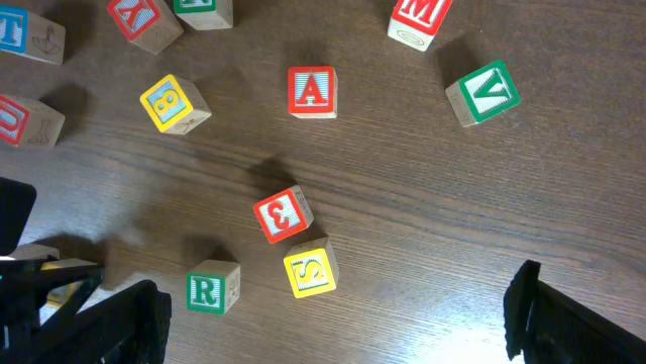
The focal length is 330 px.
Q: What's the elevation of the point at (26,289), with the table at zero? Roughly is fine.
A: Around 84 millimetres.
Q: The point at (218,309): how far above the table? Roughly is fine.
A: Around 30 millimetres.
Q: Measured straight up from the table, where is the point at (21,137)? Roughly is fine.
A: Around 30 millimetres.
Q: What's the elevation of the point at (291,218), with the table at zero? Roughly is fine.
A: Around 30 millimetres.
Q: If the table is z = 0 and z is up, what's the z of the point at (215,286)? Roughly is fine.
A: Around 30 millimetres.
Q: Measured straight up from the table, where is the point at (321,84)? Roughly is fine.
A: Around 31 millimetres.
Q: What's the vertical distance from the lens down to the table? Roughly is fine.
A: Around 248 millimetres.
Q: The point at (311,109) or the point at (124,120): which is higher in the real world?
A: The point at (311,109).
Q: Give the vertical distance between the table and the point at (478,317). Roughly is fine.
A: Around 0 millimetres.
